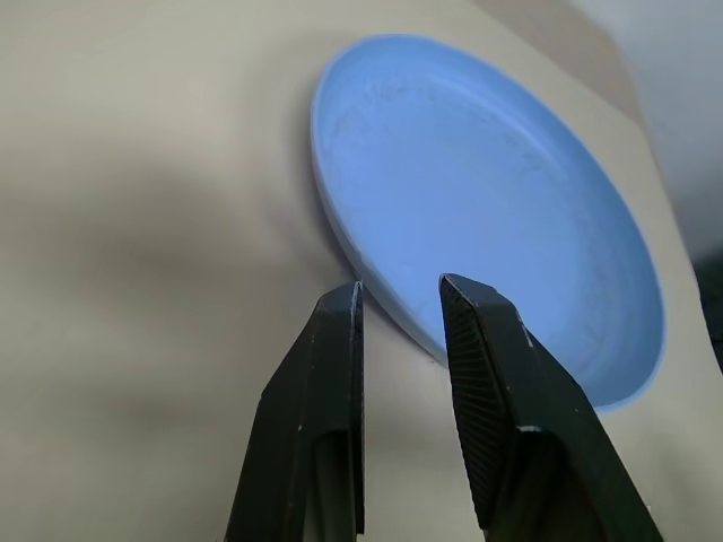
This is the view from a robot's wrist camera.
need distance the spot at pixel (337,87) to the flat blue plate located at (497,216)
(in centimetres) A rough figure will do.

around 10 centimetres

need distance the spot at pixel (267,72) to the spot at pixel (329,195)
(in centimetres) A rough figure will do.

around 9 centimetres

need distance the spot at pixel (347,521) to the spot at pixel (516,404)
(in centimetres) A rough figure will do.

around 3 centimetres

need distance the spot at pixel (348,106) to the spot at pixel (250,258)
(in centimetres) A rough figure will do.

around 9 centimetres

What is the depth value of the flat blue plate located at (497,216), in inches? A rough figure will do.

around 9 inches

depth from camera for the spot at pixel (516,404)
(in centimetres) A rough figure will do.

around 6 centimetres

